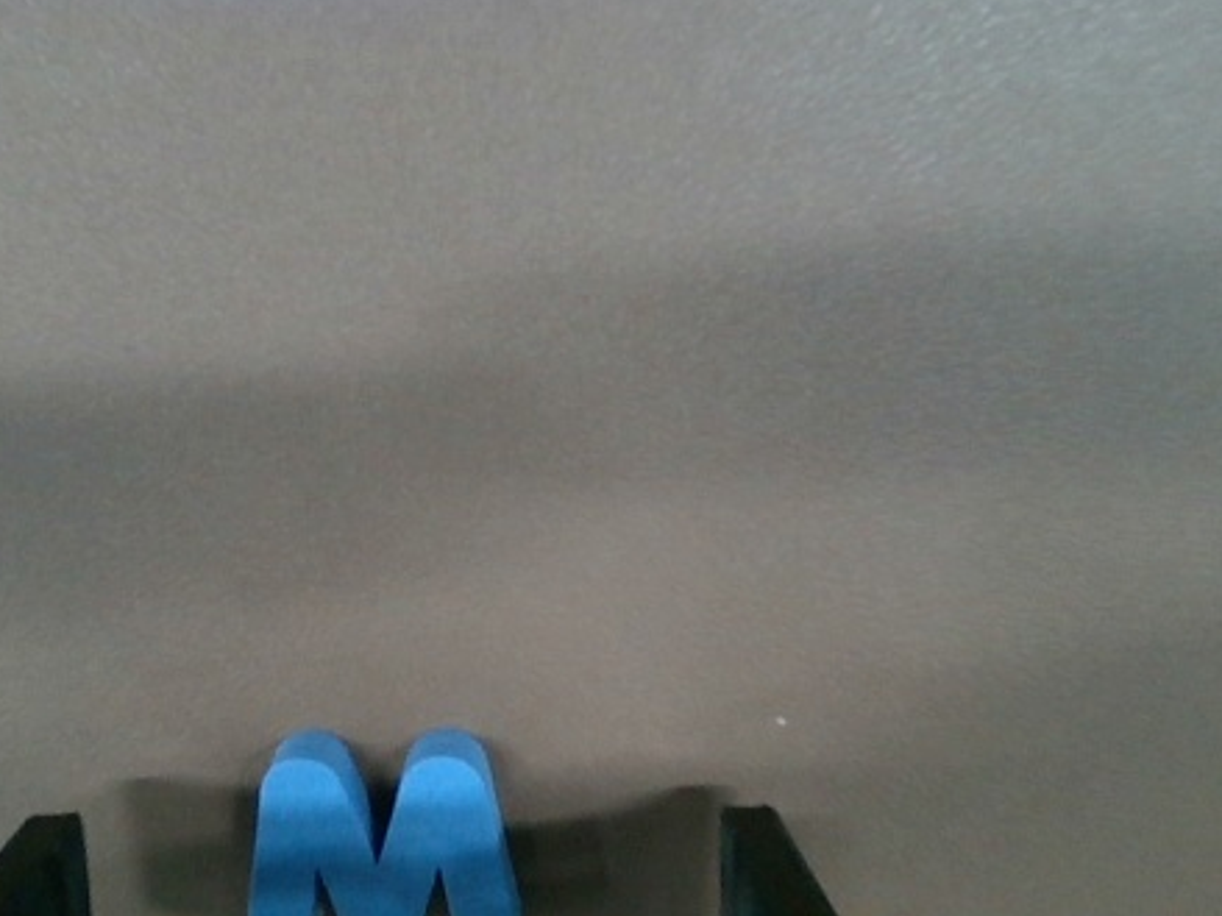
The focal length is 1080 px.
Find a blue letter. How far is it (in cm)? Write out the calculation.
Position in the image: (313, 831)
Opposite edges: (257, 845), (505, 845)
Apparent span = 505 - 257 = 248 px
True span: about 3.3 cm
Distance from the camera = focal length * true span / apparent span = 1080 * 3.3 / 248 = 14.4 cm
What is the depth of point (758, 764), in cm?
15.3
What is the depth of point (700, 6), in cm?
13.5
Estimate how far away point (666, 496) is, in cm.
14.7
